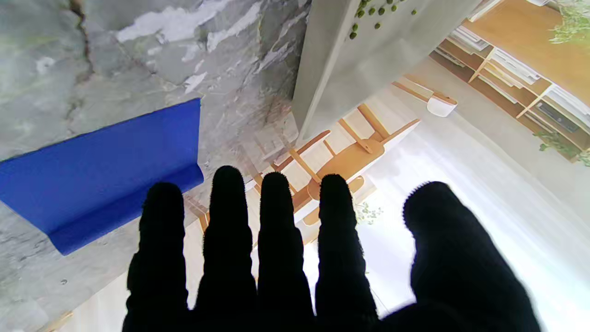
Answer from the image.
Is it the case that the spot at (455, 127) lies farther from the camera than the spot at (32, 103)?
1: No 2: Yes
2
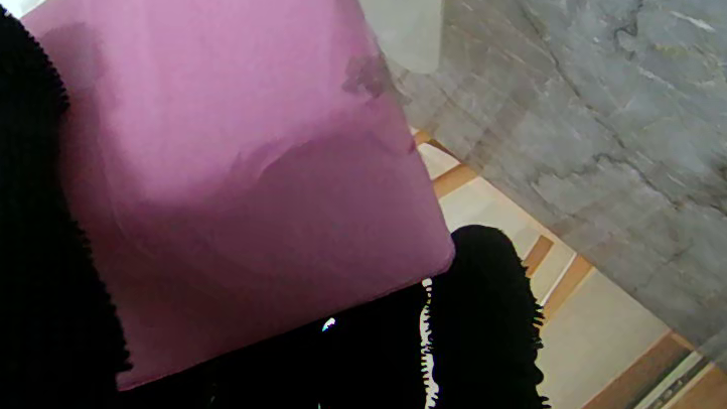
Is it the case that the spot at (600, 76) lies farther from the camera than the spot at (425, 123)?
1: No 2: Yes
1
